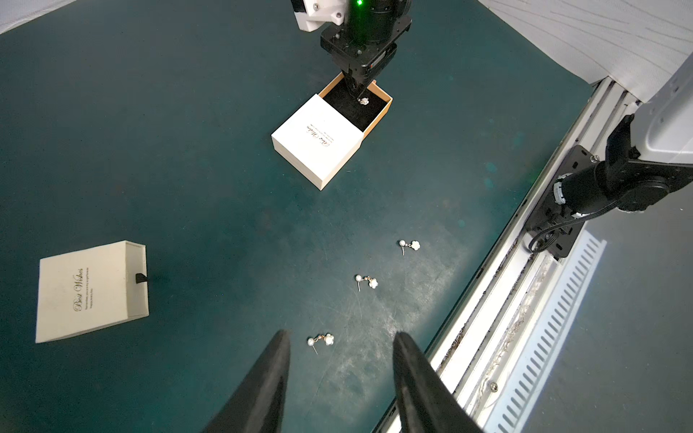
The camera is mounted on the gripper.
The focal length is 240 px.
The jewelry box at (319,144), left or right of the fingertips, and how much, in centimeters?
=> Around 3.1 cm left.
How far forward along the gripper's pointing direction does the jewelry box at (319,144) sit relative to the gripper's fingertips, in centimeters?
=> Close to 26.8 cm.
